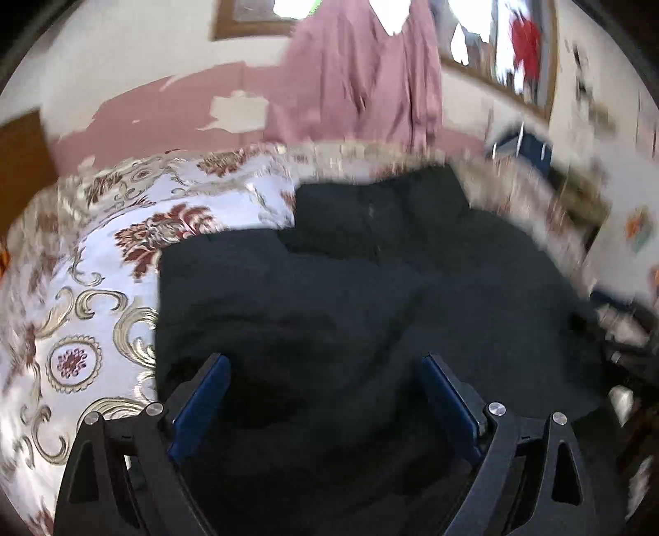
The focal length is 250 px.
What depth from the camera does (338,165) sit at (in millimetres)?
584

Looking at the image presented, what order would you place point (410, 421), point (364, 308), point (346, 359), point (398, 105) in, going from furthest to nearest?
point (398, 105)
point (364, 308)
point (346, 359)
point (410, 421)

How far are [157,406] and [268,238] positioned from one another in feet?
0.697

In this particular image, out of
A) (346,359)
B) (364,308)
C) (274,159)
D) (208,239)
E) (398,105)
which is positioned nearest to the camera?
(346,359)

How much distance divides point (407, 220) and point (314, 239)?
4.39 inches

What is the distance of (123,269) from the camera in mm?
215

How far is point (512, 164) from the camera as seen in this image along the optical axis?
28.44 inches

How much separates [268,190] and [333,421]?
39.8 centimetres

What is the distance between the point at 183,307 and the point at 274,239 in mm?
128

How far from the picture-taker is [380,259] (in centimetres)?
24.7

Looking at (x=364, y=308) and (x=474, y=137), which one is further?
(x=474, y=137)

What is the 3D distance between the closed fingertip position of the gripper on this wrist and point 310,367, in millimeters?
14

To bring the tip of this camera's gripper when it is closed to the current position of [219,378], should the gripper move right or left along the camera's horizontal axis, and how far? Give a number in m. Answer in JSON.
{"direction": "left", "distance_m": 0.047}

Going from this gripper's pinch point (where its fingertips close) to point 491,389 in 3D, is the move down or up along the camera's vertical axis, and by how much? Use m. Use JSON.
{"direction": "down", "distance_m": 0.027}

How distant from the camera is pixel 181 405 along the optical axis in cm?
7.2

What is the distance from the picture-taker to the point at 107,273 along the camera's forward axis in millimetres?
206

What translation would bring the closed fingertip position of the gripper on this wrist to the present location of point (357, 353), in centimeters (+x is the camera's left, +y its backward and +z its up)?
(-1.9, -1.5, -0.3)

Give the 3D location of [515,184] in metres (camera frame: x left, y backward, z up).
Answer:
(-0.721, -0.707, 0.391)

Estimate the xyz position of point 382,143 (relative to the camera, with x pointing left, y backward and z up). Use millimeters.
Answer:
(-209, -800, 523)

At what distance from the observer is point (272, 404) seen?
125 mm

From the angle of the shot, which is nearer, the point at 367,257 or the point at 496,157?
the point at 367,257

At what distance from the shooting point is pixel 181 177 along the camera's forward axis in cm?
48.1

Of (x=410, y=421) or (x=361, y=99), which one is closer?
(x=410, y=421)

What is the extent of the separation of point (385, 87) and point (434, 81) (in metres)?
0.206

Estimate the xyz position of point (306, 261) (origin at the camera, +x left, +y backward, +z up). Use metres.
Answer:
(0.017, -0.229, 0.024)

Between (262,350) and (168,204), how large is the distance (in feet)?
1.006

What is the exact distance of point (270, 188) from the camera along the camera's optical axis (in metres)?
0.426
